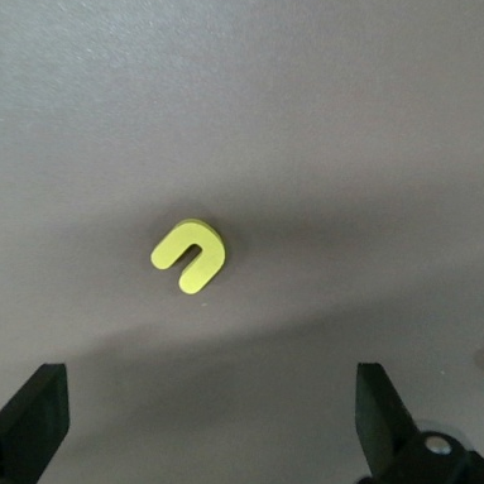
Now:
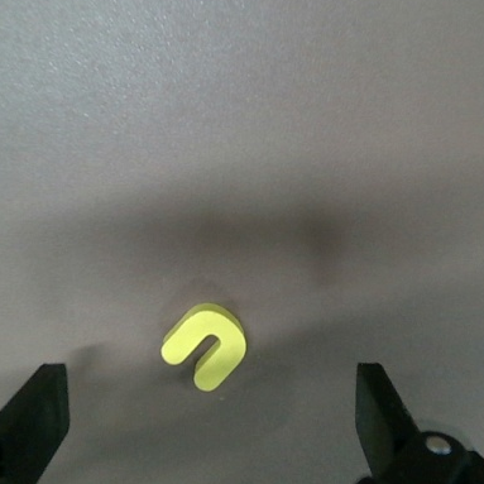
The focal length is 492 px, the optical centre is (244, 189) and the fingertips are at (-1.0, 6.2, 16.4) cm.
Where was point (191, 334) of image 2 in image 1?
[177, 242]
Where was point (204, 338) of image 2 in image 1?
[188, 247]
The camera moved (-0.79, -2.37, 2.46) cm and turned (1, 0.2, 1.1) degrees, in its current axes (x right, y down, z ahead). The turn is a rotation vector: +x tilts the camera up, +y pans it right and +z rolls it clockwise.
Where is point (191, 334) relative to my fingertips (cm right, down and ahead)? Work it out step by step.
In image 1: (177, 242)
Lens distortion: small
Corrected for the turn = (177, 242) rotated by (-1, -0.2, -1.1) degrees = (176, 252)
Disparity in y = 252 − 334 = -82 px
Pixels from centre = 252 − 189 = 63 px
Depth = (focal length × move down − pixels from centre × move ahead) / disparity = (492 × (-2.37) − 63 × 2.46) / (-82) = (-1166.04 − 154.98) / (-82) = -1321.02 / (-82) = 16.1 cm
Right of the camera = (x − centre x) × depth / focal length = (191 − 244) × 16.1 / 492 = -1.7 cm
Down from the camera = (y − centre y) × depth / focal length = (334 − 189) × 16.1 / 492 = 4.7 cm
From the fingertips = (right, down, depth) − fingertips = (-1.7, 4.7, 16.1) − (-1.0, 6.2, 16.4) = (-0.7, -1.5, -0.3) cm
Between the fingers? maybe
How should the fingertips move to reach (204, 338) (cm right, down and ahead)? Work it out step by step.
In image 1: (188, 247)
Lens distortion: small
Corrected for the turn = (188, 247) rotated by (-1, -0.2, -1.1) degrees = (187, 257)
Disparity in y = 257 − 338 = -81 px
Pixels from centre = 257 − 189 = 68 px
Depth = (focal length × move down − pixels from centre × move ahead) / disparity = (492 × (-2.37) − 68 × 2.46) / (-81) = (-1166.04 − 167.28) / (-81) = -1333.32 / (-81) = 16.5 cm
Right of the camera = (x − centre x) × depth / focal length = (204 − 244) × 16.5 / 492 = -1.3 cm
Down from the camera = (y − centre y) × depth / focal length = (338 − 189) × 16.5 / 492 = 5.0 cm
From the fingertips = (right, down, depth) − fingertips = (-1.3, 5.0, 16.5) − (-1.0, 6.2, 16.4) = (-0.3, -1.2, 0.1) cm
Between the fingers? maybe
